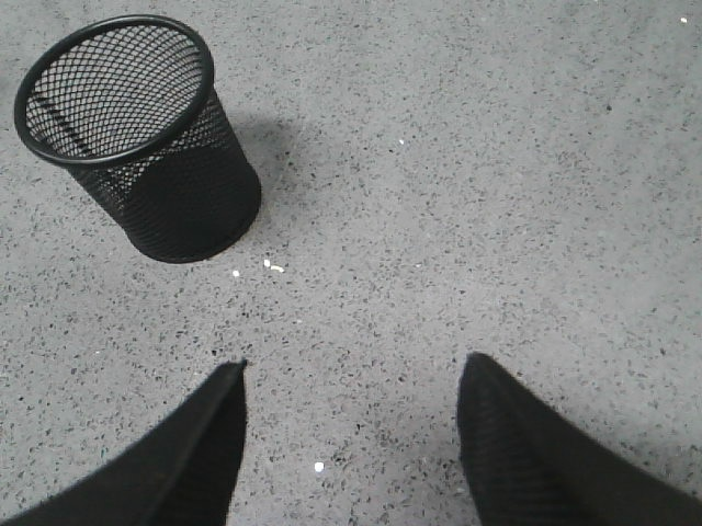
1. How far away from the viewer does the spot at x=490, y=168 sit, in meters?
0.313
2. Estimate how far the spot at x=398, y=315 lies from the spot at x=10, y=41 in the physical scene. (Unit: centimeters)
37.2
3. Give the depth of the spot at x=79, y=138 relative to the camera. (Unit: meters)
0.276
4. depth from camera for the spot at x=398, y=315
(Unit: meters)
0.275
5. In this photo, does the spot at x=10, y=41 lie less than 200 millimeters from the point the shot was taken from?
no
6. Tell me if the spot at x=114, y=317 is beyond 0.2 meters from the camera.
yes
